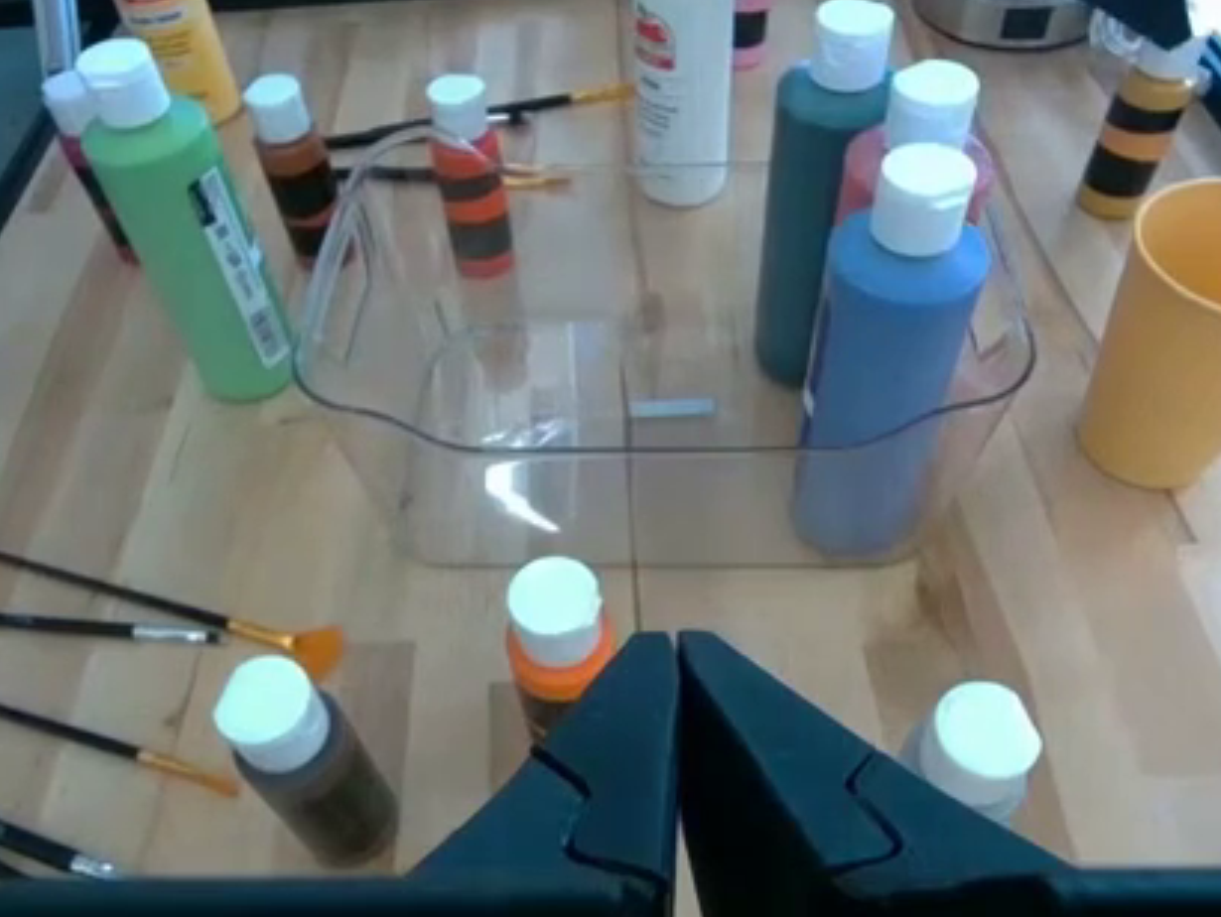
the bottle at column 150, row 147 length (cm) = 16.1
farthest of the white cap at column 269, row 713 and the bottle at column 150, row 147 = bottle
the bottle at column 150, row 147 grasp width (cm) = 4.5
